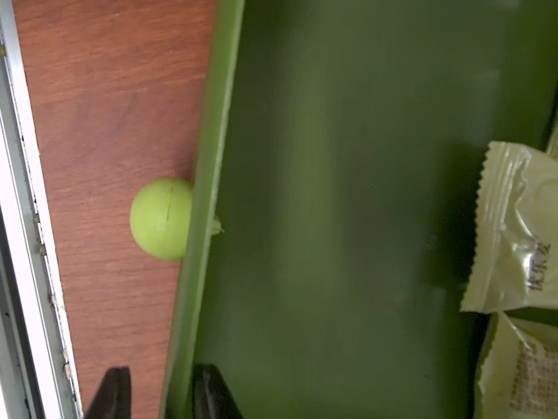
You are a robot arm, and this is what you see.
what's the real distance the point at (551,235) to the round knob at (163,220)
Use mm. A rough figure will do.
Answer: 129 mm.
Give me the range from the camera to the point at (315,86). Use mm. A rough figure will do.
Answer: 145 mm.
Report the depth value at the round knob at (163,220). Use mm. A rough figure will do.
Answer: 111 mm.
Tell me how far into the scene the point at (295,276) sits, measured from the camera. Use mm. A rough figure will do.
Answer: 157 mm.
